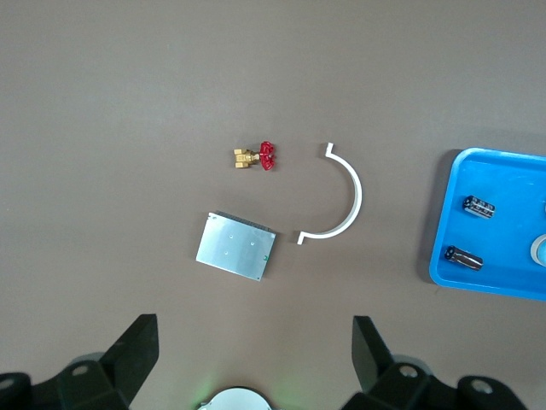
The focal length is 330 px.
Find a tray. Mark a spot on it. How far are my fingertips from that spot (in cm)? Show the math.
Where the fingertips would meet: at (255, 333), depth ≈ 16.4 cm
Tray: at (508, 179), depth ≈ 61.7 cm
Forward = object depth - fingertip depth = 61.7 - 16.4 = 45.3 cm
Right of the fingertips ≈ 44.9 cm
Down from the fingertips ≈ -11.7 cm
Straight-line distance = √(forward² + right² + down²) = √(45.3² + 44.9² + (-11.7)²) = 64.8 cm
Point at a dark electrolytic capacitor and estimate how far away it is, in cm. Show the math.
Position in the image: (454, 254)
Edges: (446, 251), (481, 266)
Size in pixels = √((481 - 446)² + (266 - 251)²) = 38 px
Real size ≈ 6.9 cm
Distance from the camera = focal length × real size / size in pixels = 330 × 6.9 / 38 = 59.9 cm
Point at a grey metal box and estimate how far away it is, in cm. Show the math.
Position in the image: (235, 245)
Edges: (203, 234), (269, 256)
Size in pixels = √((269 - 203)² + (256 - 234)²) = 70 px
Real size ≈ 12.9 cm
Distance from the camera = focal length × real size / size in pixels = 330 × 12.9 / 70 = 60.8 cm
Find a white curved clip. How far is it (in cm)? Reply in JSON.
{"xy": [357, 204], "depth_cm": 61.3}
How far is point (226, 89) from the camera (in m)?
0.611
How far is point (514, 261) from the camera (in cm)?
64.1
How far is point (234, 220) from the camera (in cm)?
61.4
